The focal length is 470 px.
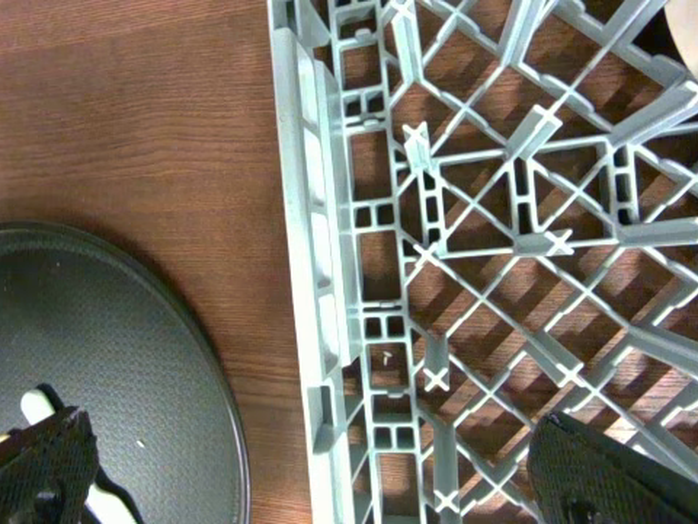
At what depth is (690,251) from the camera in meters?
0.26

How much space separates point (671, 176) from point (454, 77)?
0.13 meters

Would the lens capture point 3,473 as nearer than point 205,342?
Yes

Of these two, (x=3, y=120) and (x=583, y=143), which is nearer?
(x=583, y=143)

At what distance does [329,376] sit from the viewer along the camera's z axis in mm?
222

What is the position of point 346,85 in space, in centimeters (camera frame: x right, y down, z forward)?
(-0.2, -11.1, 29.6)

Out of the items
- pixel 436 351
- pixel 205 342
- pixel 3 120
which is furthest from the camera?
pixel 3 120

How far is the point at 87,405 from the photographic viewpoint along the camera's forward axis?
0.35 metres

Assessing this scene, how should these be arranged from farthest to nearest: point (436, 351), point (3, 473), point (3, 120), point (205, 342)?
1. point (3, 120)
2. point (205, 342)
3. point (436, 351)
4. point (3, 473)

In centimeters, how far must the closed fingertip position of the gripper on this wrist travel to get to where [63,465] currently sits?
4.6

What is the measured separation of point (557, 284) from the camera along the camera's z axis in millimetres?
284

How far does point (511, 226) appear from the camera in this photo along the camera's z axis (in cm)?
27.5

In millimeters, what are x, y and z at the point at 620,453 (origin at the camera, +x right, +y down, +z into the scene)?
(42, 30, 77)

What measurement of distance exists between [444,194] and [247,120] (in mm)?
142

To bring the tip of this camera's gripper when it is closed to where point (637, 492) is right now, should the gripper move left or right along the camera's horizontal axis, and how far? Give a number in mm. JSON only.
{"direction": "right", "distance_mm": 48}

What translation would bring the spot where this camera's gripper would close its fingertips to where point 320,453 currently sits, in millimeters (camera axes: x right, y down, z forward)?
(-5, 51, 115)

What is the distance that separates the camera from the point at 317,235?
221mm

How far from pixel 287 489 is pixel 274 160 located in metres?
0.23

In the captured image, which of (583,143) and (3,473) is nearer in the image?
(3,473)

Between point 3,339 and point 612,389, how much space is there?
1.434 feet

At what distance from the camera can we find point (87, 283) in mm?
342

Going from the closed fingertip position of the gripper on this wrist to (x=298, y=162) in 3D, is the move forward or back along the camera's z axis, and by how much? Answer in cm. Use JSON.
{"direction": "forward", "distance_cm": 11.4}

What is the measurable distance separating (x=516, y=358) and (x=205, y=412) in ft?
0.69

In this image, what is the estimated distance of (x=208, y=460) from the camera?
329mm

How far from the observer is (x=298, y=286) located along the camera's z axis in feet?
0.69

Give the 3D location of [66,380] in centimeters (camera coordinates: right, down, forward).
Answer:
(-22.0, 9.2, 35.0)

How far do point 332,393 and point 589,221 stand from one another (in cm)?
17.2
